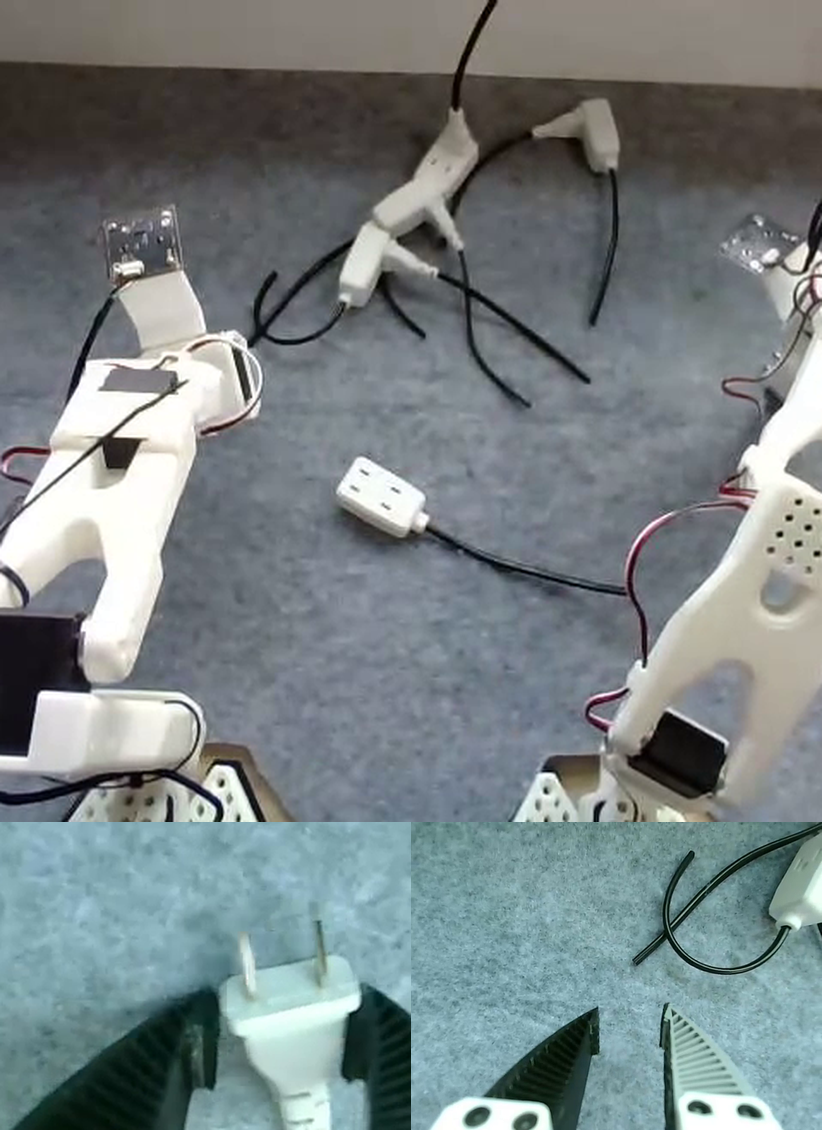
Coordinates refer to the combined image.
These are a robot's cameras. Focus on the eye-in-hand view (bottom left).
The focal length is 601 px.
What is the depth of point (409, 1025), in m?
0.108
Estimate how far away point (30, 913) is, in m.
0.106
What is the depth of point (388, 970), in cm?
12.3
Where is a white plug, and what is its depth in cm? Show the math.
Pixel: (291, 998)
Opposite edges: (228, 1030), (343, 1057)
Size in the image = √((343 − 228)² + (1057 − 1030)²) = 118 px
Actual size ≈ 2.3 cm
Depth = focal length × actual size ÷ size in the image = 601 × 2.3 ÷ 118 = 11.7 cm
